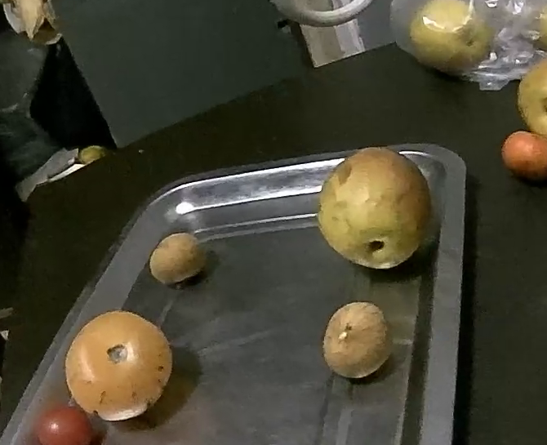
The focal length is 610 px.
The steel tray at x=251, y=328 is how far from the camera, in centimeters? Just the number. 28.5
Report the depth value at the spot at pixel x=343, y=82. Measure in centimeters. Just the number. 49.0
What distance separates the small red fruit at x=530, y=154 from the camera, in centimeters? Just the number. 29.3
